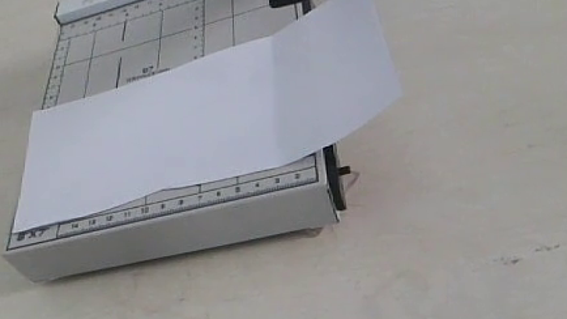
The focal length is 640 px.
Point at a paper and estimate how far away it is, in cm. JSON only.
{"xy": [255, 106], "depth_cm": 35.0}
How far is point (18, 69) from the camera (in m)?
0.53
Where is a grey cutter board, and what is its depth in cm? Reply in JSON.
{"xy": [132, 41], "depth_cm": 42.9}
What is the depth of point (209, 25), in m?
0.41
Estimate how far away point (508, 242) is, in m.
0.29
